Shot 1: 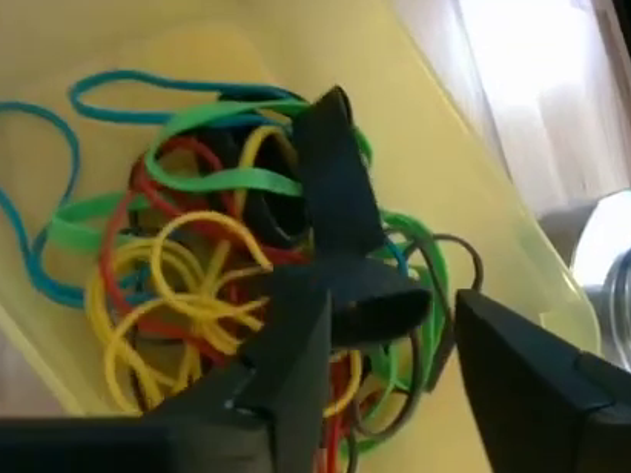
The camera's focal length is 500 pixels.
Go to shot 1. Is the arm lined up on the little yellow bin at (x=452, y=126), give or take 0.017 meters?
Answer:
No
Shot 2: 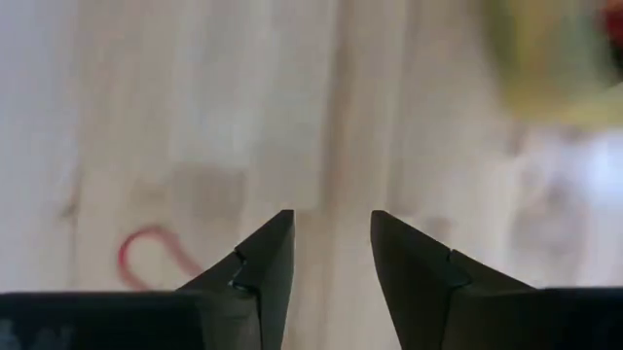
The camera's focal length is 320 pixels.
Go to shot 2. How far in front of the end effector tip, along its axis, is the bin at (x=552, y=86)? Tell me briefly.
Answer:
Estimated 0.064 meters.
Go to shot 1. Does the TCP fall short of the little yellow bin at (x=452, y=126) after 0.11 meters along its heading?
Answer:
No
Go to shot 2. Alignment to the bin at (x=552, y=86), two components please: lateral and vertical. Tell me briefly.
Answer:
Move 0.109 meters right and 0.042 meters up to align with the bin at (x=552, y=86).
